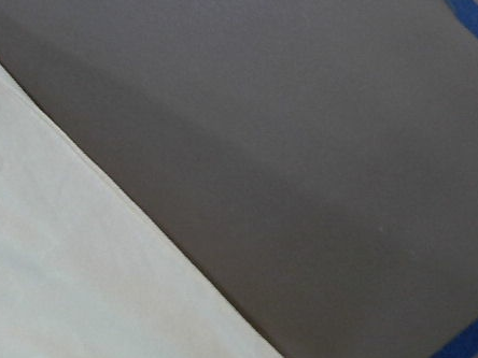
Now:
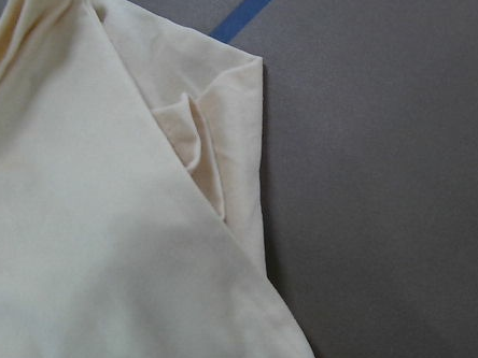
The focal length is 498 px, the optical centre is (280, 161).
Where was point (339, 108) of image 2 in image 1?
out of view
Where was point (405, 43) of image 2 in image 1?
out of view
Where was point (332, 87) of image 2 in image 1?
out of view
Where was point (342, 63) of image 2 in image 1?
out of view
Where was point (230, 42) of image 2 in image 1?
out of view
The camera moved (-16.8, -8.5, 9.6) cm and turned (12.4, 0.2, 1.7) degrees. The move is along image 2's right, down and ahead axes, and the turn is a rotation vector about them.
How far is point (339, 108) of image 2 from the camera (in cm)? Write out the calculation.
Match in image 1: out of view, so can't triangulate
Estimated depth ≈ 20.0 cm
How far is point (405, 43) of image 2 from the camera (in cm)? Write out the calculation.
Match in image 1: out of view, so can't triangulate
Estimated depth ≈ 20.2 cm
